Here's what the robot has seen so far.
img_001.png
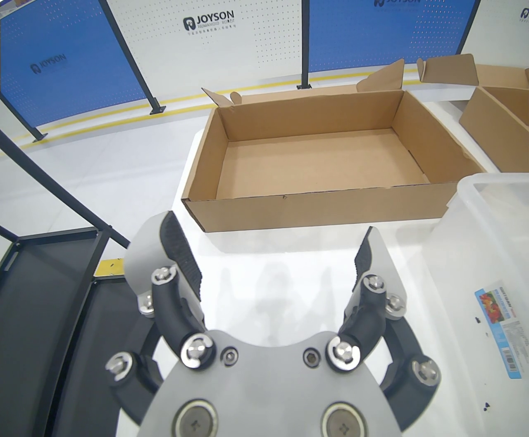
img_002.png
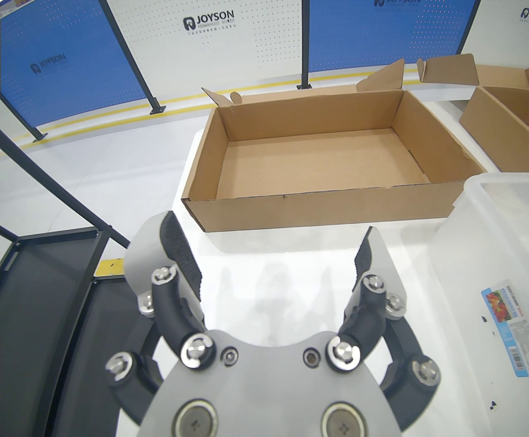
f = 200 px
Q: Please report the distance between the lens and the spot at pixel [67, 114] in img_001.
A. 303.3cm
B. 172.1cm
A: B
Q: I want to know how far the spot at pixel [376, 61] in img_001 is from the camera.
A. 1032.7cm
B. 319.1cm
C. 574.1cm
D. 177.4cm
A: D
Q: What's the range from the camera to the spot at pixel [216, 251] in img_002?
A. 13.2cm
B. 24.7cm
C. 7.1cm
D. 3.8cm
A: B
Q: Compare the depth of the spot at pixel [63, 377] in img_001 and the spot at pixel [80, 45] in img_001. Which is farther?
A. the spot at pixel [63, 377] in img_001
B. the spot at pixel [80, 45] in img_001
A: B
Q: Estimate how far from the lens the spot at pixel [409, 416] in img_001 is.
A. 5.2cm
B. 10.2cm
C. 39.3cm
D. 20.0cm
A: A
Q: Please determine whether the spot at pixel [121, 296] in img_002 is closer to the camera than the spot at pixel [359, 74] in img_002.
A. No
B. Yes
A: B
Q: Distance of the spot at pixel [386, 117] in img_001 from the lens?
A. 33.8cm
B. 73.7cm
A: A
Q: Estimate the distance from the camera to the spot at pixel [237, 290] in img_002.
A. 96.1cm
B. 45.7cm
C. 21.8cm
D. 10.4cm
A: C
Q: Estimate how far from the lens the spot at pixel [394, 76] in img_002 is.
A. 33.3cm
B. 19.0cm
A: A
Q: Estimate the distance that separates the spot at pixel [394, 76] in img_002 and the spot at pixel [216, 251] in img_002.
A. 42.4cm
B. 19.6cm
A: A
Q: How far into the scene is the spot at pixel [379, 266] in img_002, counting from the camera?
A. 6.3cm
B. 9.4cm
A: B
